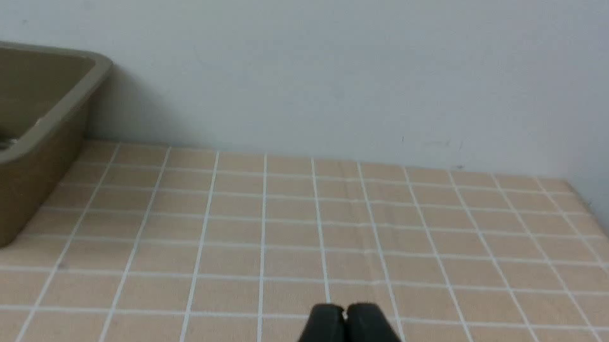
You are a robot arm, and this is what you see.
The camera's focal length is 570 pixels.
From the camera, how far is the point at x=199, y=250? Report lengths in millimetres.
~444mm.
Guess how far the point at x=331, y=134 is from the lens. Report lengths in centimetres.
~59.0cm.
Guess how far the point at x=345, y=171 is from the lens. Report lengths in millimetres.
~580mm.
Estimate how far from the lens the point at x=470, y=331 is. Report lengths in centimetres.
~39.2cm.
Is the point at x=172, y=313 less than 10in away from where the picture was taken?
No.
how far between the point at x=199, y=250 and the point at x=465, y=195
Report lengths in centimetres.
~26.9cm.
